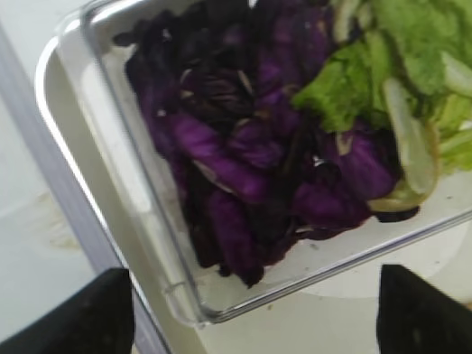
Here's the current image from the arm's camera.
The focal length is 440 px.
- required fingertip move to reach the cabbage at <261, 172>: Right: 0.3 centimetres; up: 1.0 centimetres; forward: 8.0 centimetres
